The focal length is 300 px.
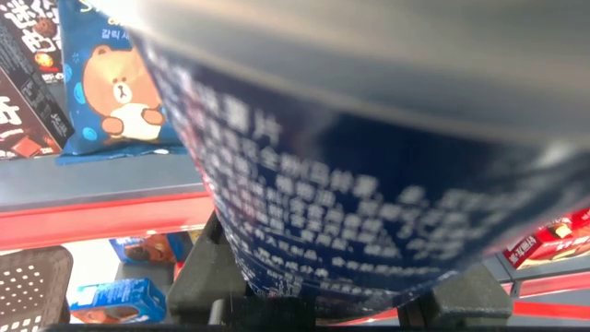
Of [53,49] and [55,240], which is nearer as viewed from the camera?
[55,240]

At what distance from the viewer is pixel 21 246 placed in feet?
0.951

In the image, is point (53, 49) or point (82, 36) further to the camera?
point (53, 49)

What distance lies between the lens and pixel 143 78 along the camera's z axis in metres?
0.277

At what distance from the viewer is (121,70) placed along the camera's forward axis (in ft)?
0.905

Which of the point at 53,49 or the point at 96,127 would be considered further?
the point at 53,49

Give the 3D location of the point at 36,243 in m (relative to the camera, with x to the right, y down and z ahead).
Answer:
(-0.255, 0.072, 0.291)

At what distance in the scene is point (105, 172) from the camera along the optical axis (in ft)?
1.046

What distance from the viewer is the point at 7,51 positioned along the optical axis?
0.912 feet

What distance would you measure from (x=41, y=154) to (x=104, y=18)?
17.5cm

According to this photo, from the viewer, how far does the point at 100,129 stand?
299 millimetres

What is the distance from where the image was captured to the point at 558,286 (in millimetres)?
669

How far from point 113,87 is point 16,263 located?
0.649ft

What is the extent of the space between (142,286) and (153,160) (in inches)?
12.73

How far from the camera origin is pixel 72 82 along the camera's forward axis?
11.41 inches

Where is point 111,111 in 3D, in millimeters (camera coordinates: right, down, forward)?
(-180, -57, 289)

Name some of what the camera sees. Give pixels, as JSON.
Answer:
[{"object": "dark blue printed can", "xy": [350, 184]}]

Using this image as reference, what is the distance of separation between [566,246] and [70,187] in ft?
2.814
